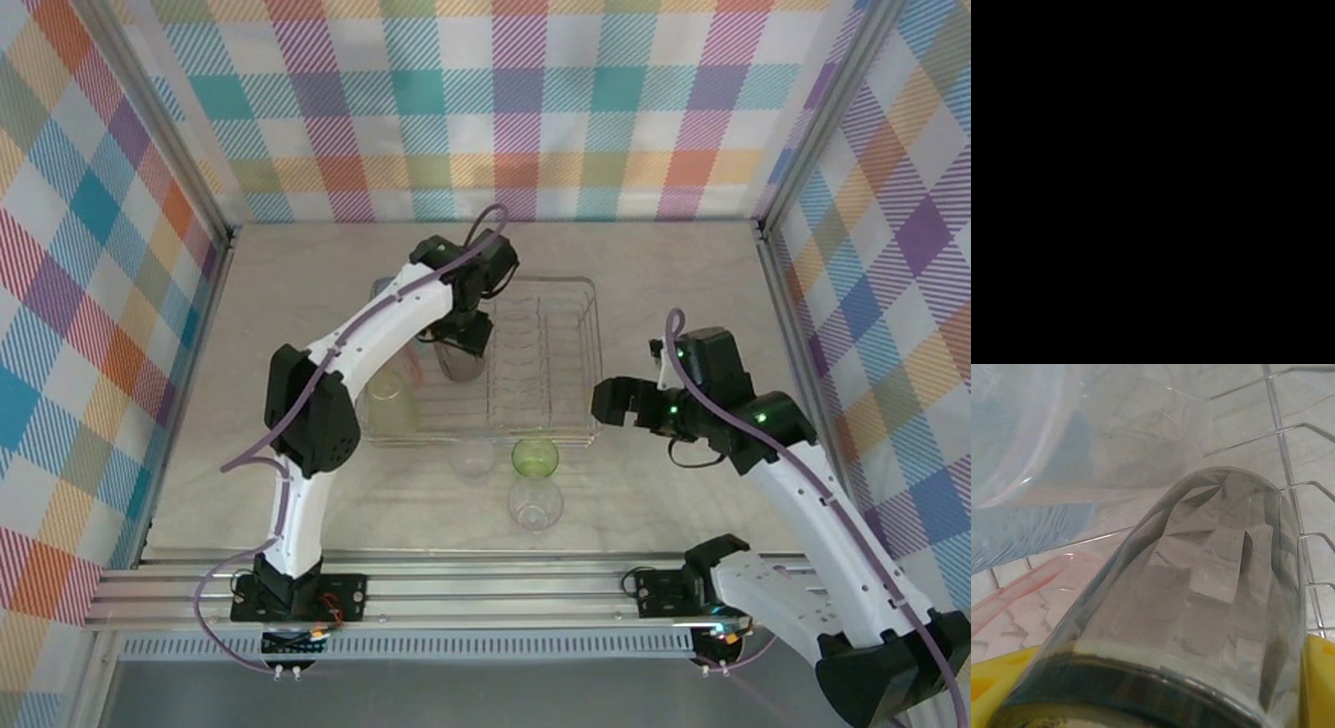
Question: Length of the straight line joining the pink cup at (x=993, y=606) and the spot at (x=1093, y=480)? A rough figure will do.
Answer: ~159 millimetres

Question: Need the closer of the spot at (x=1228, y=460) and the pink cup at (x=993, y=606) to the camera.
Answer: the spot at (x=1228, y=460)

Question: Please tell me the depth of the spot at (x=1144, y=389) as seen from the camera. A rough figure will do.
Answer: ~201 millimetres

